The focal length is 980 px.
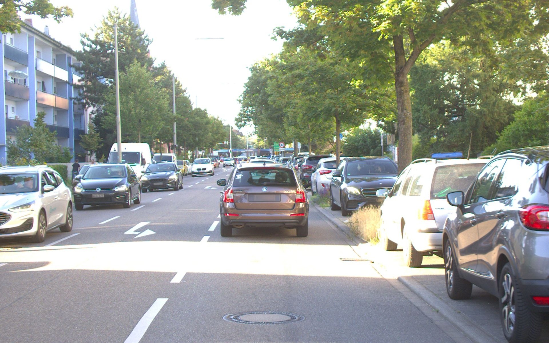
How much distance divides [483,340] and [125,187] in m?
23.9

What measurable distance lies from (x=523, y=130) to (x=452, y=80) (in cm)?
756

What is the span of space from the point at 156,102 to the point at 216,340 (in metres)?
54.0

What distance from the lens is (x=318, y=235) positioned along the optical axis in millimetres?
20116

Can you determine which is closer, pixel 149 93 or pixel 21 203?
pixel 21 203

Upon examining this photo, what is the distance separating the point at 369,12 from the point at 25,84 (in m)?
66.3

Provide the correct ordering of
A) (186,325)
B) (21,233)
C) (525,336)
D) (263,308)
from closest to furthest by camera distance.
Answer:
1. (525,336)
2. (186,325)
3. (263,308)
4. (21,233)

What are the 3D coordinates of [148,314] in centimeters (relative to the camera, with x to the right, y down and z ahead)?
(-122, 143, 962)

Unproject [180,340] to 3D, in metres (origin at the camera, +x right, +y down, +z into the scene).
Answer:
(-0.78, 1.45, 8.32)

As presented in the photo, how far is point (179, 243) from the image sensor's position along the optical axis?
18068mm

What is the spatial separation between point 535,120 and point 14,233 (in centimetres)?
2158

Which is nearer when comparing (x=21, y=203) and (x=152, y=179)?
(x=21, y=203)

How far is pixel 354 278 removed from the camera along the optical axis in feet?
42.0

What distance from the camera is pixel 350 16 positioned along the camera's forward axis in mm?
17510

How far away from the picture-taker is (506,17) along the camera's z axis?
2093cm

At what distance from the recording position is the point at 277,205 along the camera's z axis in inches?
709

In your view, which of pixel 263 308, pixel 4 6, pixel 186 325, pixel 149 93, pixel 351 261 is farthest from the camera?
pixel 149 93

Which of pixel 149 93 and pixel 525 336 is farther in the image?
pixel 149 93

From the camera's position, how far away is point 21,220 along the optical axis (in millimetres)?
18485

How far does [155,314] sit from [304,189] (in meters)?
8.69

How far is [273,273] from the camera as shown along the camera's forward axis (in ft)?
43.2

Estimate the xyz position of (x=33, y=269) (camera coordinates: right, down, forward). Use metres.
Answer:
(-3.42, 1.45, 14.03)

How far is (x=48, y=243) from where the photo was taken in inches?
743
